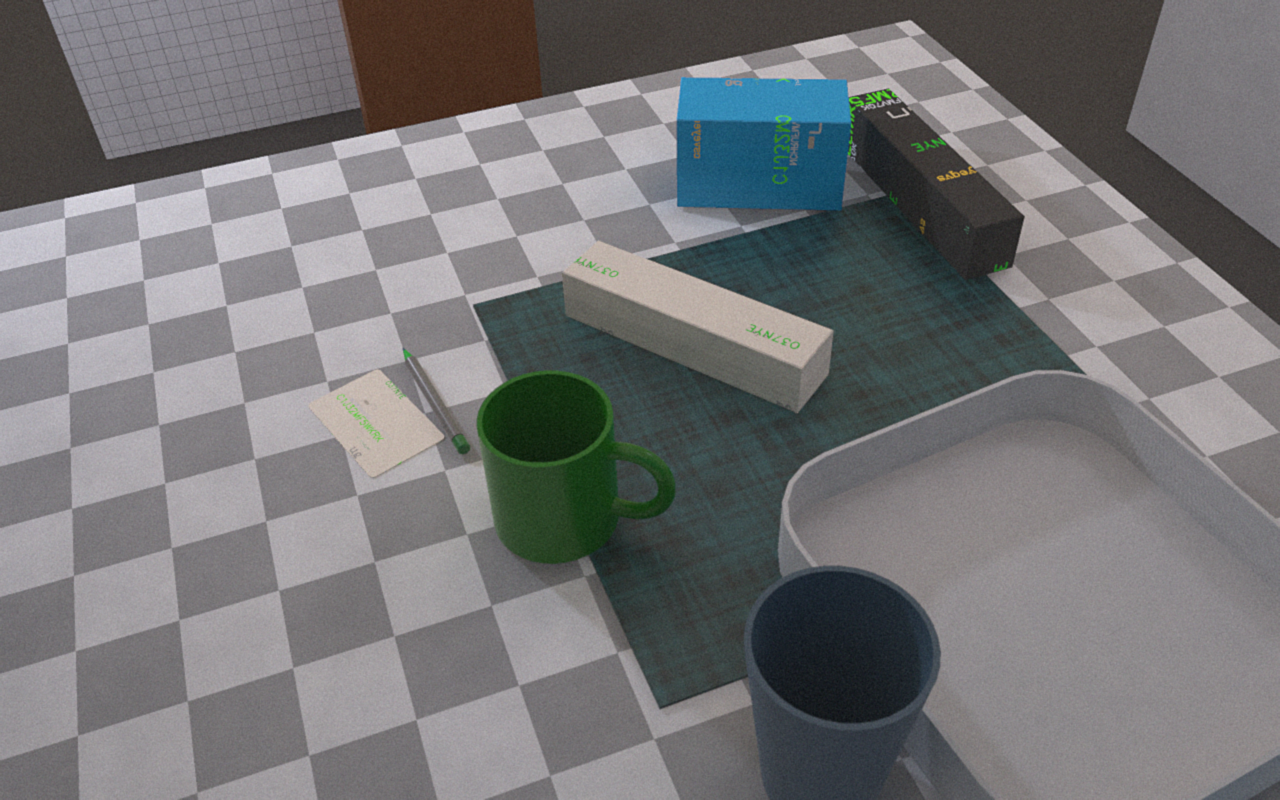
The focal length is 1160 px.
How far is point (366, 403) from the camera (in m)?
0.763
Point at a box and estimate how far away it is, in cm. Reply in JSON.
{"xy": [699, 325], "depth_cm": 74.7}
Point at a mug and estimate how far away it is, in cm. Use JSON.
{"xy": [565, 490], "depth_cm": 62.0}
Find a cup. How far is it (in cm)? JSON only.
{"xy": [839, 675], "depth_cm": 55.8}
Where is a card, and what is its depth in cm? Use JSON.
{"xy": [375, 423], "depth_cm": 75.0}
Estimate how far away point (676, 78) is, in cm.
106.2
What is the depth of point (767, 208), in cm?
90.5
